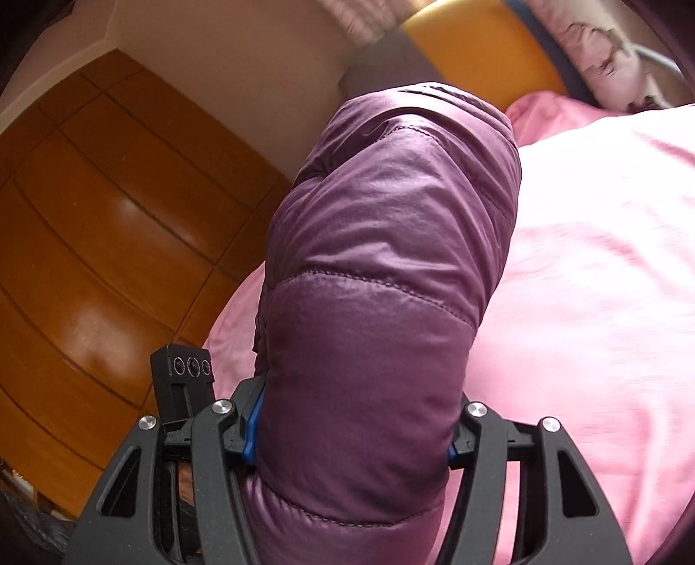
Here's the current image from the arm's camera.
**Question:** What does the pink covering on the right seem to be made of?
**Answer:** Soft fabric

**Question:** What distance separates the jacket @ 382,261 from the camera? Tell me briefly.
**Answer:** It's 78 mm away.

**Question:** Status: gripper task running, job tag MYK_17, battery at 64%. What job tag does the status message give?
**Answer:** The job tag given is MYK_17.

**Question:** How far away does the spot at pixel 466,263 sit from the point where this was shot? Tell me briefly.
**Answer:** Roughly 84 mm from the viewpoint.

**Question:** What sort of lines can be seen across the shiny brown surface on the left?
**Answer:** Dark lines cross it and divide it into large panels or tiles.

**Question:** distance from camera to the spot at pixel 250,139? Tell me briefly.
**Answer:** Around 1459 mm.

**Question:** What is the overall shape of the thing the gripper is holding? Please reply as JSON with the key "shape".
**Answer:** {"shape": "elongated with a rounded top"}

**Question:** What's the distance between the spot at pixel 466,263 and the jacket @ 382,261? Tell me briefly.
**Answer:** My estimate is 30 mm.

